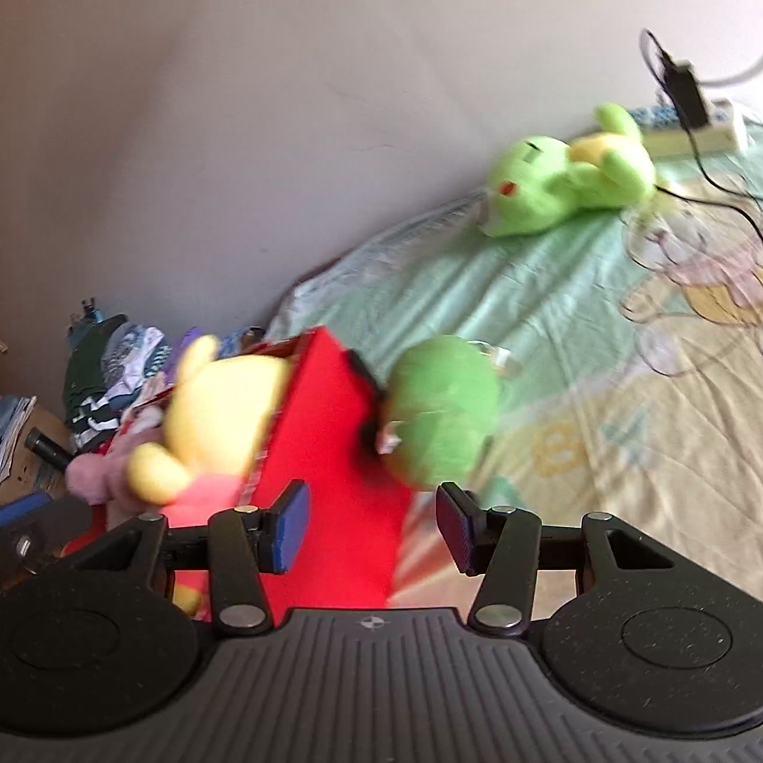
The round green plush at (438, 411) — how wide is it in reality?
(1) 1.5 inches
(2) 4.9 inches
(3) 2.7 inches
(4) 8.7 inches
(3)
For this image, determine the depth of the pale green printed sheet at (609, 411).
(1) 9.6 inches
(2) 4.5 inches
(1)
distance from camera to the round green plush at (438, 411)?
(1) 8.8 inches
(2) 37.8 inches
(3) 4.3 inches
(4) 18.3 inches
(1)
Calculate the distance from the round green plush at (438, 411) to the pale green printed sheet at (609, 411).
(1) 2.2 inches
(2) 9.2 inches
(3) 4.5 inches
(4) 18.9 inches
(3)
